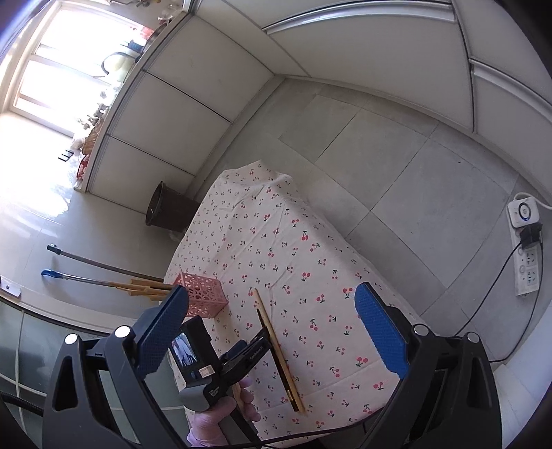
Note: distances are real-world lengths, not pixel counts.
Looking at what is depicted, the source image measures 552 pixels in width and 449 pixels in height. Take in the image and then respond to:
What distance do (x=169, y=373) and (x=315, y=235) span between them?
67.9 centimetres

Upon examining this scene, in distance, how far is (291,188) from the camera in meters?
0.48

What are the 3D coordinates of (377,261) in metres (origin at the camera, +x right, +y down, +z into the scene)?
(0.267, 0.085, 0.492)

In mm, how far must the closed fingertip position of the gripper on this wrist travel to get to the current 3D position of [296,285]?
209

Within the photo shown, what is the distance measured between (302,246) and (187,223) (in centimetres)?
95.5

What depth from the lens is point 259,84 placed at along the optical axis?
1.05 meters

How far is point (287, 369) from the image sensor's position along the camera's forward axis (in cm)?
28.3

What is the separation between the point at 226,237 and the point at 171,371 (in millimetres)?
541

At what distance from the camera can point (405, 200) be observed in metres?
0.48

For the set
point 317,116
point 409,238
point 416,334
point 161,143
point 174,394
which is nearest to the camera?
point 416,334

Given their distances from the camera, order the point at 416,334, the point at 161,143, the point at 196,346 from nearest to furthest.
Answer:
the point at 416,334
the point at 196,346
the point at 161,143

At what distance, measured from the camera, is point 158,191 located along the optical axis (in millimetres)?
1158

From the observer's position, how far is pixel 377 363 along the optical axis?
20.1 cm

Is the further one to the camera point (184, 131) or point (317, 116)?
point (184, 131)

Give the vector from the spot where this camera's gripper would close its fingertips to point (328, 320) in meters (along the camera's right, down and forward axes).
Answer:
(0.078, 0.093, 0.142)

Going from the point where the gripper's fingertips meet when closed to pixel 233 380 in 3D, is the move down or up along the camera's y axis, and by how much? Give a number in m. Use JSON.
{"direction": "down", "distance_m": 0.151}

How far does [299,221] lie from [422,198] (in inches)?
13.85

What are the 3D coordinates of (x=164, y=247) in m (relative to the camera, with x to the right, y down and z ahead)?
(-0.655, 0.118, 1.176)

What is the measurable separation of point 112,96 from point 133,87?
2.186ft

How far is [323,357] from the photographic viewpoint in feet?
0.84

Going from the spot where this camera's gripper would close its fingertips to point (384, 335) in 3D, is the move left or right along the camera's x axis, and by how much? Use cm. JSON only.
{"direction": "right", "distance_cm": 4.8}

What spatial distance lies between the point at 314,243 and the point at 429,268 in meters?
0.31

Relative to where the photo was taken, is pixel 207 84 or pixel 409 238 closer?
pixel 409 238

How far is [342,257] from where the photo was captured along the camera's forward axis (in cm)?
30.0

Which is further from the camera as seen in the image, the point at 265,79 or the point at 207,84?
the point at 265,79

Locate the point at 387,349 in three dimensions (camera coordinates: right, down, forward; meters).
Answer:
(0.049, 0.051, 0.070)

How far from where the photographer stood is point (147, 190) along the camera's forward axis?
1.17 meters
